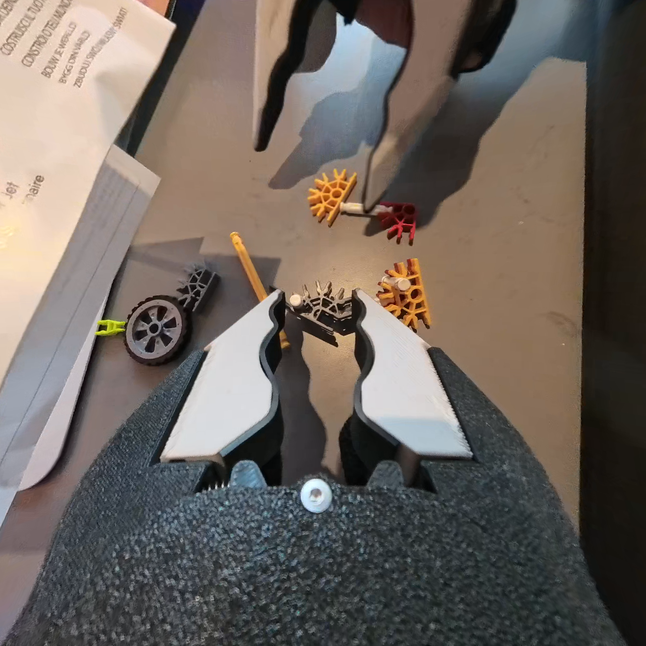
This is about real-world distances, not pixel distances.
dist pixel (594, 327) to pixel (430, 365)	115mm
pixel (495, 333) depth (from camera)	150mm
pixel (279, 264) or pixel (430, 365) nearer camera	pixel (430, 365)
